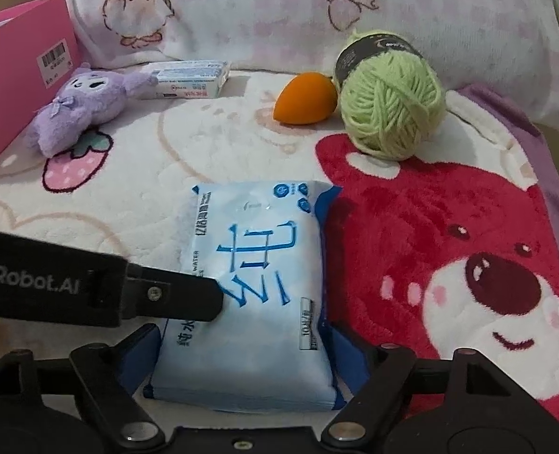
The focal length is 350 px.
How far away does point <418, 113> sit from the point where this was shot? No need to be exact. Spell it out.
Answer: twenty centimetres
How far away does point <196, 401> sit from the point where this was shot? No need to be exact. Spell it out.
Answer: eleven centimetres
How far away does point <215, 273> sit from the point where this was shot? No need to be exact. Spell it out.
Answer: fourteen centimetres
